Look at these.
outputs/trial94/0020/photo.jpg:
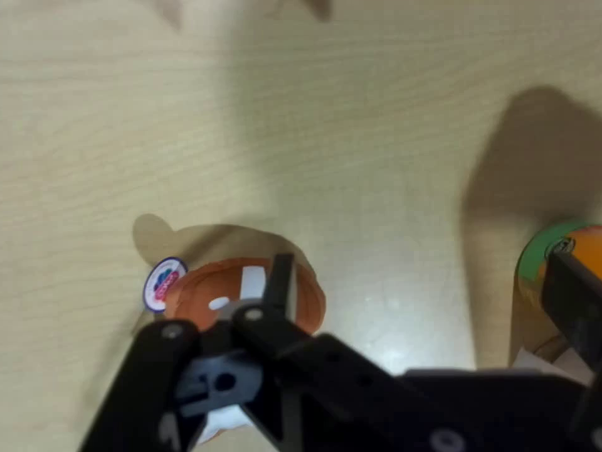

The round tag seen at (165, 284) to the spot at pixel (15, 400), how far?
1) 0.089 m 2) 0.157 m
2
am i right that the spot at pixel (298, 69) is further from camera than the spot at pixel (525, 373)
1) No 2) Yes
2
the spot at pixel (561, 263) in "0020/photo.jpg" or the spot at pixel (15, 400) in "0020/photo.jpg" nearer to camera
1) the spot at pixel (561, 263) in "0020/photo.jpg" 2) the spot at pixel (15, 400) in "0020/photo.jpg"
1
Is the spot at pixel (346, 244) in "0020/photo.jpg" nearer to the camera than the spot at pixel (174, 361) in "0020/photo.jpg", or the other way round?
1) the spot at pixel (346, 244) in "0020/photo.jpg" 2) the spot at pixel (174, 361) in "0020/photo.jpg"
2
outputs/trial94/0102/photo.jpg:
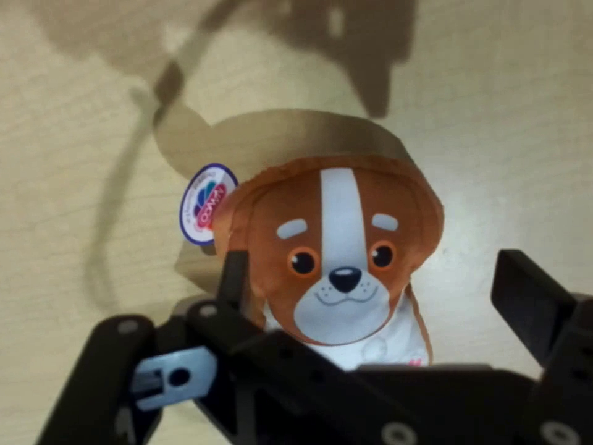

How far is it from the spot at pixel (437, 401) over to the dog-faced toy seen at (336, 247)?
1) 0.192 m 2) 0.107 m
2
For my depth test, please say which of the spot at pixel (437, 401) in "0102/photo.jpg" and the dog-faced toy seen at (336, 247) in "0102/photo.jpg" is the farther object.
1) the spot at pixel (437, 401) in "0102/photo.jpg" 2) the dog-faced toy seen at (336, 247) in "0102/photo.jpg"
2
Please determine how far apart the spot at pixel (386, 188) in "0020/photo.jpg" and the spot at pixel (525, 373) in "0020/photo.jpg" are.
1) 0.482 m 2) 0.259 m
2
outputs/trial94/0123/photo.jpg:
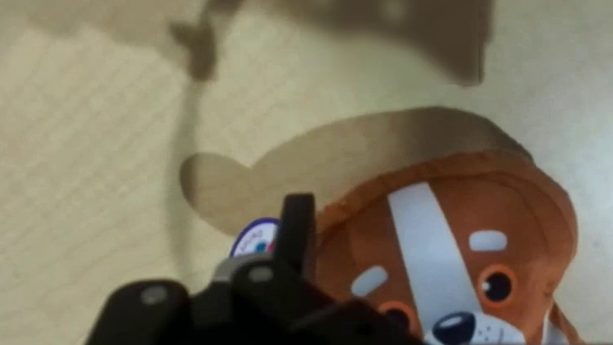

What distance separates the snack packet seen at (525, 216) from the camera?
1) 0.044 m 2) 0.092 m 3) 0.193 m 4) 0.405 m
3
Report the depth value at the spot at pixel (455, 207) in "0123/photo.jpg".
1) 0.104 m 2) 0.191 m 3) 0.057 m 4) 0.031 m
2
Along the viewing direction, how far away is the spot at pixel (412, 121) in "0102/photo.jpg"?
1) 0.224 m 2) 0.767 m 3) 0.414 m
1
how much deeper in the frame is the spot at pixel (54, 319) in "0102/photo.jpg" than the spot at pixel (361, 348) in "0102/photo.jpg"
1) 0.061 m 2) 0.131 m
1
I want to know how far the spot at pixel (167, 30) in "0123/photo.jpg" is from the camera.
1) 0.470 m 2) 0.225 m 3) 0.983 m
2
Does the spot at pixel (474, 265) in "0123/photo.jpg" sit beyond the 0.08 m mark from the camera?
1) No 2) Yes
2
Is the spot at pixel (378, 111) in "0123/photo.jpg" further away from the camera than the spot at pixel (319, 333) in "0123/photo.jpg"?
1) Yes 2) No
1
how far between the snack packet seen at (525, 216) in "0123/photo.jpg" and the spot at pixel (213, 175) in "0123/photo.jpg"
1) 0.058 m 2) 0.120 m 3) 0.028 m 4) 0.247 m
2
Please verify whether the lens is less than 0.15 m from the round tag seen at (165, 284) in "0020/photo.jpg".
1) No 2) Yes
1
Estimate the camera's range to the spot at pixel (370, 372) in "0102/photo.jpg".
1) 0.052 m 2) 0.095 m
2
